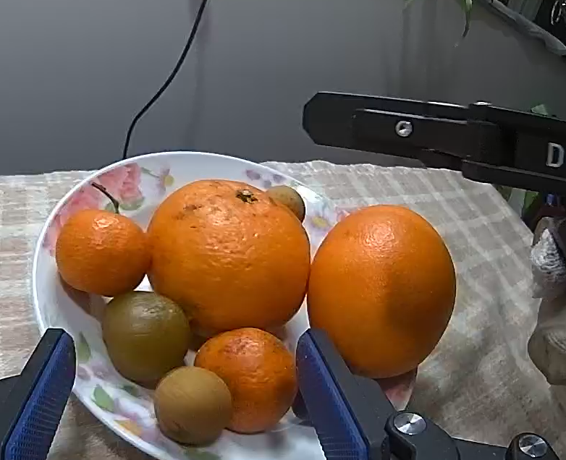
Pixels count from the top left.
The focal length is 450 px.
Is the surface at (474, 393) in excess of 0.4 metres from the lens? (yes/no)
No
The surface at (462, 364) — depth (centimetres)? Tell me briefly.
The surface at (462, 364) is at a depth of 24.9 centimetres.
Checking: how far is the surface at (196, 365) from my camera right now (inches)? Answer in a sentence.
The z-distance from the camera to the surface at (196, 365) is 5.9 inches.
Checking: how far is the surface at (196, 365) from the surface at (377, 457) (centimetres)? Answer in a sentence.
The direct distance between the surface at (196, 365) and the surface at (377, 457) works out to 8.9 centimetres.
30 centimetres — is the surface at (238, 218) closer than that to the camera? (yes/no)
Yes
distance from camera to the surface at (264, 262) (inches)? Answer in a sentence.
Along the camera's viewing axis, the surface at (264, 262) is 6.6 inches out.
